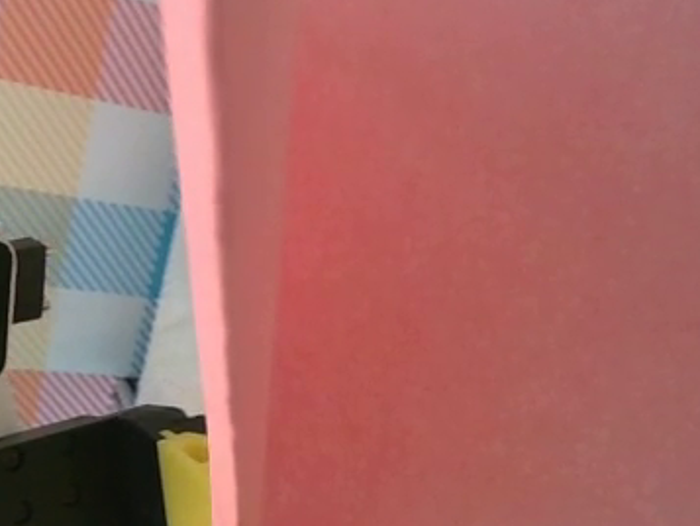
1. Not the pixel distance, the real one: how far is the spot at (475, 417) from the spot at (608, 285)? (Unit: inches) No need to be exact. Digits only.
2
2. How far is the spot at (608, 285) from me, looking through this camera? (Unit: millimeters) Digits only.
202
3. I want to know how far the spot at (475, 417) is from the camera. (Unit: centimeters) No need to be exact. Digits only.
19
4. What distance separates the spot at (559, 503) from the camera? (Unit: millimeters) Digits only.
191
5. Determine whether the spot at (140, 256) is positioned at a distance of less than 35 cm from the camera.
No.
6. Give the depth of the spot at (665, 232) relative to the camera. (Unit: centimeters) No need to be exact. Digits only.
21
